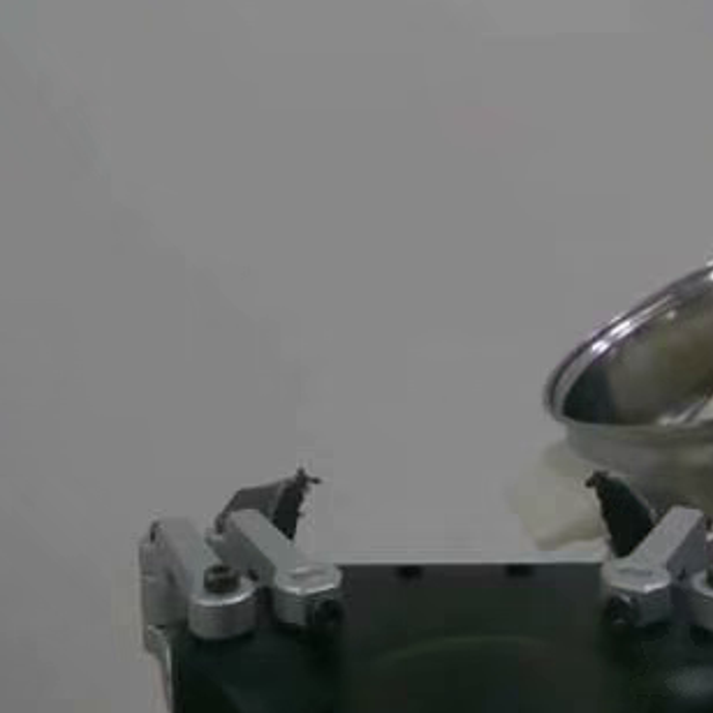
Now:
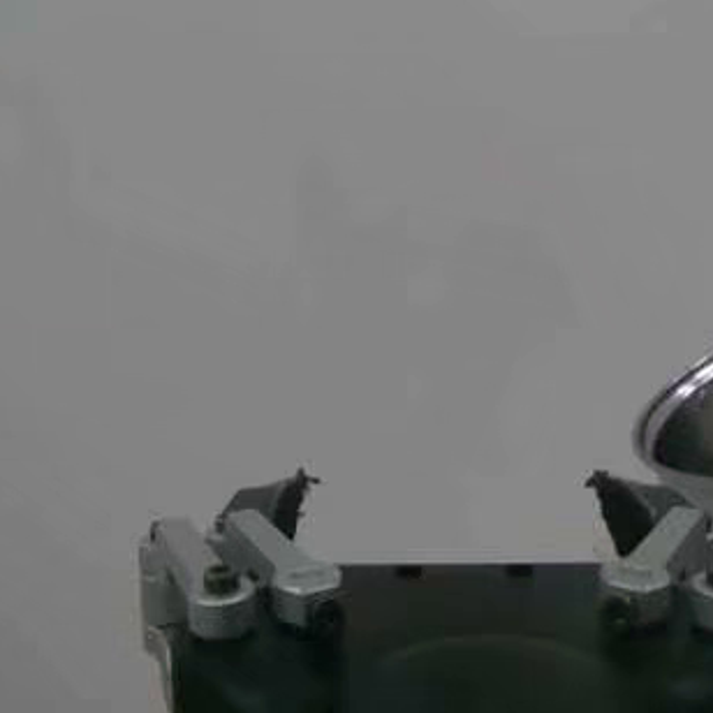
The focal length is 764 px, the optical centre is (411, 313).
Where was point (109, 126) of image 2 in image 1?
[50, 101]
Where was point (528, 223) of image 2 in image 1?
[466, 188]
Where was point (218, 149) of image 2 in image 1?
[159, 122]
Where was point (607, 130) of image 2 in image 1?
[541, 95]
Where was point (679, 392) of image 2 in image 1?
[593, 348]
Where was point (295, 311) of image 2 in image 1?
[240, 279]
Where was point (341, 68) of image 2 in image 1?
[277, 38]
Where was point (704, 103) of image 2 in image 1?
[636, 65]
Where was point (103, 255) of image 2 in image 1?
[49, 229]
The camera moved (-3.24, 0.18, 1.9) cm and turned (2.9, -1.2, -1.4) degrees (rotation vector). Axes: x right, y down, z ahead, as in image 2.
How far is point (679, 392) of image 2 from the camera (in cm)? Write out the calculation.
In image 1: (593, 348)
Lens distortion: small
Without the rotation = (593, 348) rotated by (-2.9, 1.2, 1.4) degrees = (609, 392)
Parallax in x = 609 − 679 = -70 px
Pixels from centre = 609 − 411 = 198 px
Depth = (focal length × move right − pixels from centre × move ahead) ÷ parallax = (764 × (-3.24) − 198 × 1.9) ÷ (-70) = (-2475.36 − 376.2) ÷ (-70) = -2851.56 ÷ (-70) = 40.7 cm
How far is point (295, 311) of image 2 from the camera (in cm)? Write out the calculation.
In image 1: (240, 279)
Lens distortion: small
Without the rotation = (240, 279) rotated by (-2.9, 1.2, 1.4) degrees = (257, 314)
Parallax in x = 257 − 295 = -38 px
Pixels from centre = 257 − 411 = -154 px
Depth = (focal length × move right − pixels from centre × move ahead) ÷ parallax = (764 × (-3.24) − (-154) × 1.9) ÷ (-38) = (-2475.36 − (-292.6)) ÷ (-38) = -2182.76 ÷ (-38) = 57.4 cm
